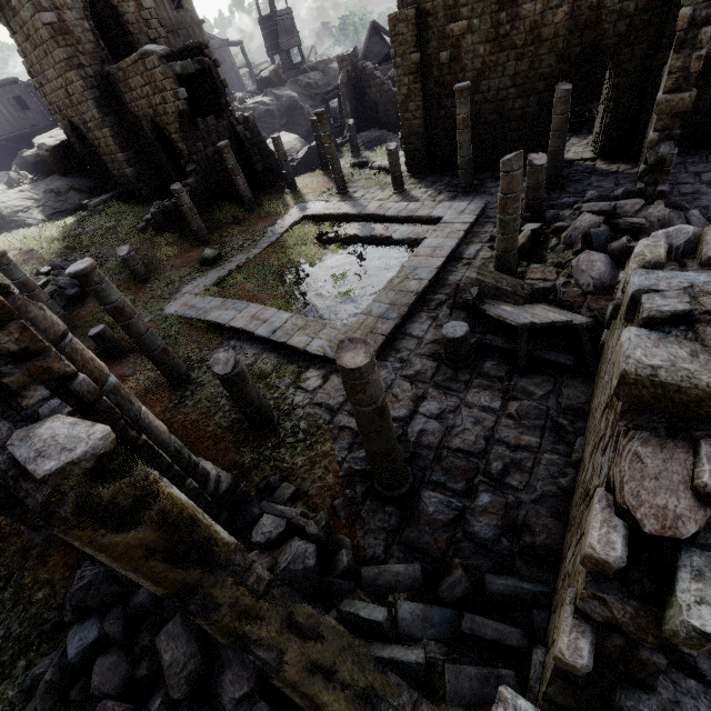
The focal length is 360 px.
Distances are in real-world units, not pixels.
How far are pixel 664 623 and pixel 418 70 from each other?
20006mm

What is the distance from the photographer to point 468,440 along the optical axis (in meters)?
6.91

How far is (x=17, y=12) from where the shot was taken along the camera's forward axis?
17047mm

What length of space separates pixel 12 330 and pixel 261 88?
39283 mm

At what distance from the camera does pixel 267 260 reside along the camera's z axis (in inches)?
612

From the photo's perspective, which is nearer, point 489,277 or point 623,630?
point 623,630

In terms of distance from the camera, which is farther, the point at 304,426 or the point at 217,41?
the point at 217,41

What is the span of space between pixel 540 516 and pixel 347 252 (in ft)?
39.0

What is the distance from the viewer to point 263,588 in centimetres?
409

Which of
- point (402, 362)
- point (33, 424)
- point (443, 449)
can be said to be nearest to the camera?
point (33, 424)

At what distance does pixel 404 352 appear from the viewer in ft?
30.2

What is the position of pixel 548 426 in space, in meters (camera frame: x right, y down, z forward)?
(3.64, 1.33, 6.72)

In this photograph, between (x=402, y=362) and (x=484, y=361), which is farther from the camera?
(x=402, y=362)

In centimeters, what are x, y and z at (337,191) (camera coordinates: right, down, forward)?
(-101, -900, 1952)

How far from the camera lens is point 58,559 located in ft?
21.8

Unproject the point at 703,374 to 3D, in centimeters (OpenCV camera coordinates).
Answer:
(232, 13, 237)

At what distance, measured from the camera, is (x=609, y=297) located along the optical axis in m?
8.77

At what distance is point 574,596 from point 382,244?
43.8 ft

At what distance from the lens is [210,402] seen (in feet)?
30.5

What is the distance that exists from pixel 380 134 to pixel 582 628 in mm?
30339

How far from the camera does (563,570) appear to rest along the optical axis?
4102mm

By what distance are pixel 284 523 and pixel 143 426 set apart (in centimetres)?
276

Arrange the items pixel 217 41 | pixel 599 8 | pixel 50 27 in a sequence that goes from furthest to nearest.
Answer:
pixel 217 41 > pixel 50 27 > pixel 599 8
